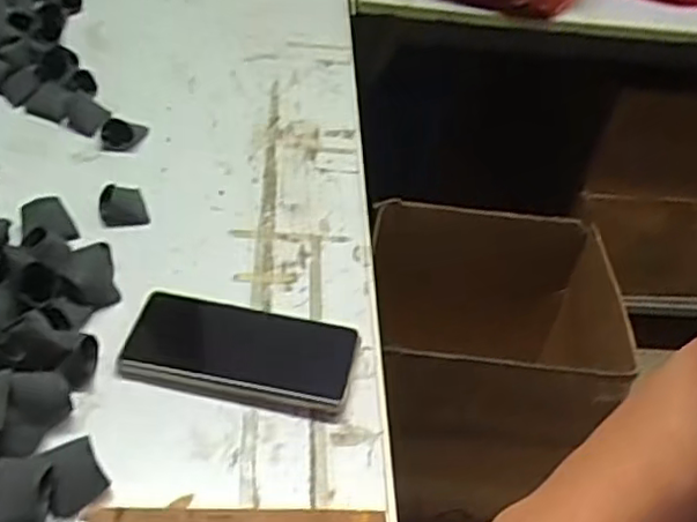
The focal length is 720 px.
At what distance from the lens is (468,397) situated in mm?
1023

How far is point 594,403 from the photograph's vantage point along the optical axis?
1.05 meters

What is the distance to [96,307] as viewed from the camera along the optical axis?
1.784 feet

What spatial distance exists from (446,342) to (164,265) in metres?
0.80

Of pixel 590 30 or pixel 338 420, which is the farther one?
pixel 590 30

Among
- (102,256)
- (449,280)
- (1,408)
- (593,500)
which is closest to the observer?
(593,500)

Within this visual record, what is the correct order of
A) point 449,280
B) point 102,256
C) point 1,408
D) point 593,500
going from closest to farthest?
point 593,500 → point 1,408 → point 102,256 → point 449,280

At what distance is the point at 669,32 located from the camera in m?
1.10

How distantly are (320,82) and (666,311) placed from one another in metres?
1.00

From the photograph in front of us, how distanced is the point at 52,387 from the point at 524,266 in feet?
3.09

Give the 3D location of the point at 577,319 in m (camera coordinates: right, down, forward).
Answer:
(0.431, 0.110, 1.363)

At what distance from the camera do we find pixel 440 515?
1.21 meters

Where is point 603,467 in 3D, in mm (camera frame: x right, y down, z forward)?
(107, 87, 304)

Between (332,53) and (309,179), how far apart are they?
244mm

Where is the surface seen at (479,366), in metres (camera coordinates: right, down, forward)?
(0.181, 0.146, 1.002)

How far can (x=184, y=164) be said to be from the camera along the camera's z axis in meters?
0.70

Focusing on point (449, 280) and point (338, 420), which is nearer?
point (338, 420)

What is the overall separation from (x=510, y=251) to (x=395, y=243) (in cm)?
20.7

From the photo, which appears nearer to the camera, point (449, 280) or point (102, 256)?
point (102, 256)

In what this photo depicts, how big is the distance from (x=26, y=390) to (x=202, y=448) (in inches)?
4.57

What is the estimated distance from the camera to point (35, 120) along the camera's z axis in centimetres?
71.1

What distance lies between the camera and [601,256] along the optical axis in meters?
1.28

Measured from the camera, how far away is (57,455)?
445 mm
